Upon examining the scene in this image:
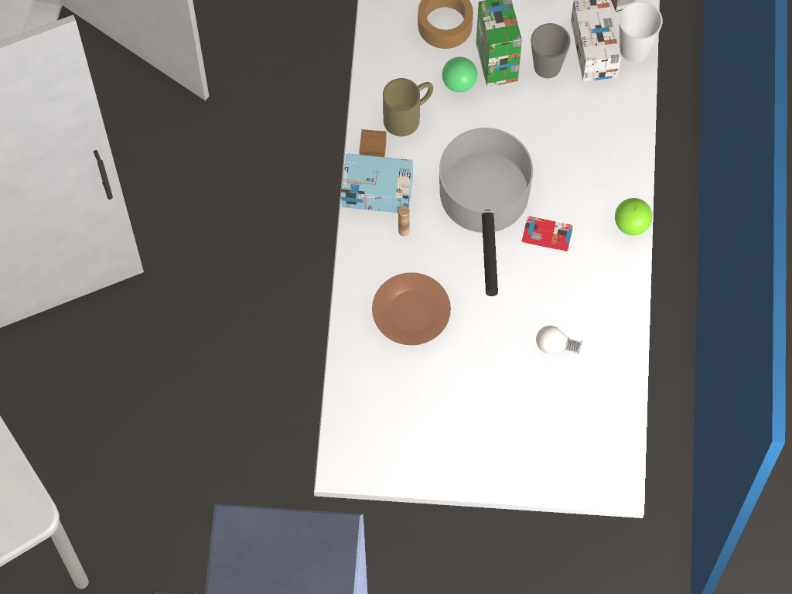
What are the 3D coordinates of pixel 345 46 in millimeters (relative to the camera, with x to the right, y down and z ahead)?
(-113, -558, 5013)

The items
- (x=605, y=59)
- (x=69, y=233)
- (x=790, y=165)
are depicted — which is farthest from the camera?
(x=790, y=165)

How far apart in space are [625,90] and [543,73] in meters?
0.16

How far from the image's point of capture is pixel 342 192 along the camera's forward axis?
408.8 centimetres

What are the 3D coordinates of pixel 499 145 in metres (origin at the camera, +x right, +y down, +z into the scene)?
(0.190, -0.278, 4.152)

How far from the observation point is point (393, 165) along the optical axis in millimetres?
4107

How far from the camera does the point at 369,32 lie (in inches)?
168.88

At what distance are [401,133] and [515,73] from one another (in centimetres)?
24.2

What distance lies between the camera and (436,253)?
4113 mm

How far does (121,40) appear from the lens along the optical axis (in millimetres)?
4990

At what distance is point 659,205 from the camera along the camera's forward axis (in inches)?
191.33

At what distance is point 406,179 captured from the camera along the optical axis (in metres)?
4.10

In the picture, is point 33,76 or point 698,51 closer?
point 33,76

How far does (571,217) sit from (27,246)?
110.6cm

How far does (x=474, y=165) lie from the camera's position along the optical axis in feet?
13.70

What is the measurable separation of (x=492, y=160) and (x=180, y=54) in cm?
94.7

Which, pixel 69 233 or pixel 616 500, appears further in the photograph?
pixel 69 233

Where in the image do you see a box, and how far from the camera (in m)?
[498,42], 4.098 m

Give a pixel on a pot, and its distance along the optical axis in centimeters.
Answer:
(486, 187), 415.9 centimeters
